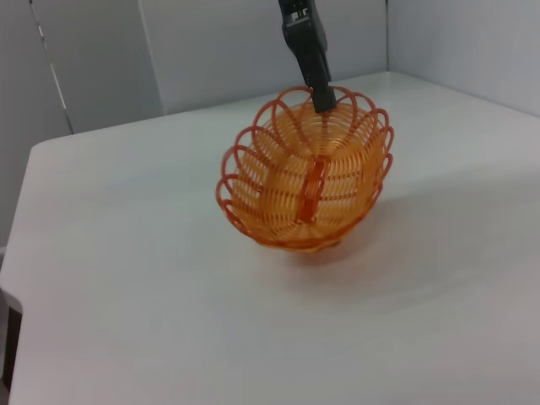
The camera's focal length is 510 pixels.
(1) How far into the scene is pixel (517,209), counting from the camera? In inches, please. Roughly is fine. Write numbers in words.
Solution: seventeen inches
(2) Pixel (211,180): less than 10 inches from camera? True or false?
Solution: false
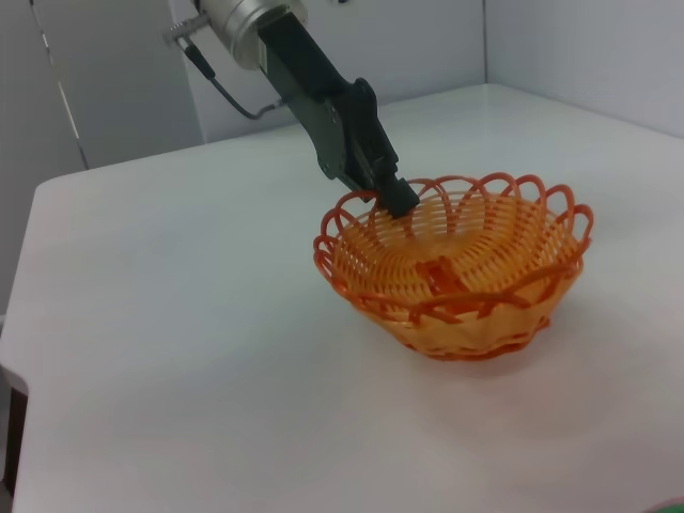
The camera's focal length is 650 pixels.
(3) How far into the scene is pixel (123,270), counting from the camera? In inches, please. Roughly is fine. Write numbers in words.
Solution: twenty inches
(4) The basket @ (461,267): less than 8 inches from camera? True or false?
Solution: false
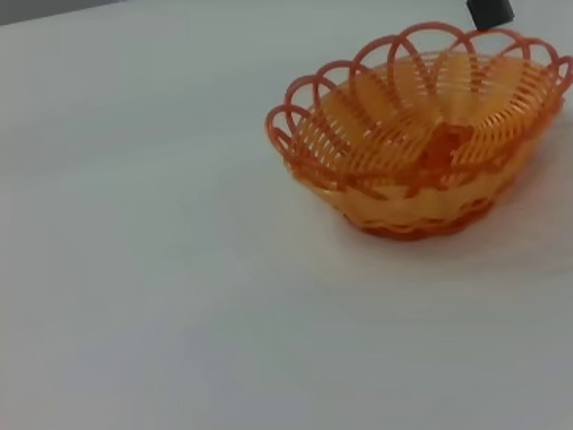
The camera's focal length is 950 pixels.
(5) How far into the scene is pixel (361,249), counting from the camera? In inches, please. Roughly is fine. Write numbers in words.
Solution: sixteen inches
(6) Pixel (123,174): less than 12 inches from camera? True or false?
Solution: false
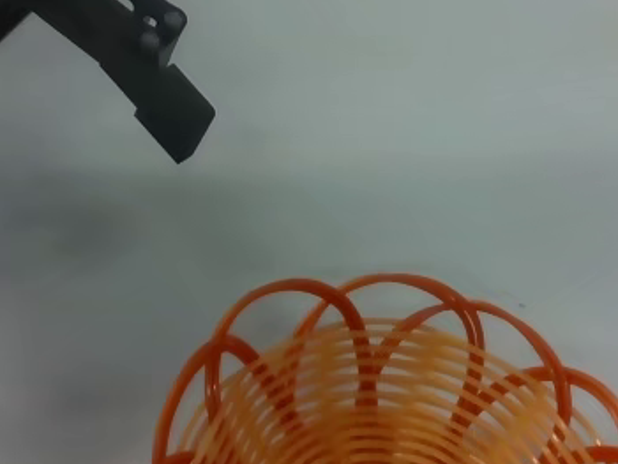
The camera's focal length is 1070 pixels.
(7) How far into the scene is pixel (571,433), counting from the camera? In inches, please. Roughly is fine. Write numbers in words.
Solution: ten inches
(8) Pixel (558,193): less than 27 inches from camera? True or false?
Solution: true
